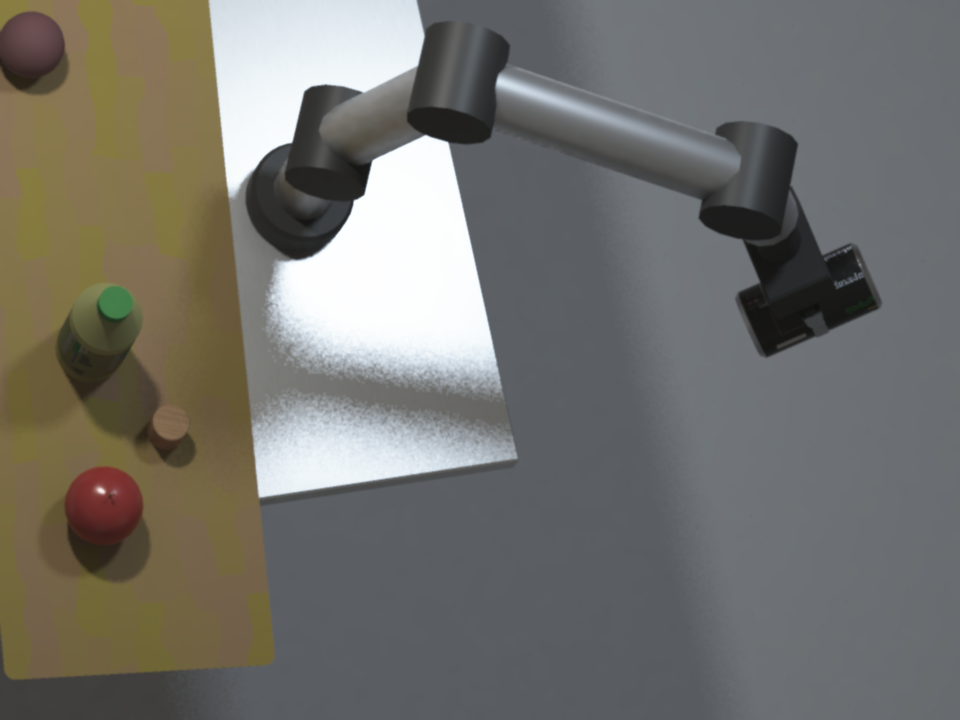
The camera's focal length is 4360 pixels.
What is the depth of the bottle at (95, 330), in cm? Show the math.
Physical size ≈ 6.1 cm
Opposite edges: (68, 316), (129, 349)
Size in the image = √((129 − 68)² + (349 − 316)²) = 69 px
Distance from the camera = focal length × physical size ÷ size in the image = 4360 × 6.1 ÷ 69 = 385.4 cm
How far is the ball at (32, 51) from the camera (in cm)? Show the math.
Physical size ≈ 5.9 cm
Opposite edges: (32, 12), (32, 77)
Size in the image = 77 − 12 = 65 px
Distance from the camera = focal length × physical size ÷ size in the image = 4360 × 5.9 ÷ 65 = 395.8 cm
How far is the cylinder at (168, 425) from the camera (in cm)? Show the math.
Physical size ≈ 4.0 cm
Opposite edges: (155, 445), (180, 408)
Size in the image = √((180 − 155)² + (445 − 408)²) = 45 px
Distance from the camera = focal length × physical size ÷ size in the image = 4360 × 4.0 ÷ 45 = 387.6 cm
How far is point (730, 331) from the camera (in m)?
4.995
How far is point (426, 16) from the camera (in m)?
5.015
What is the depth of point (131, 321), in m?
3.832
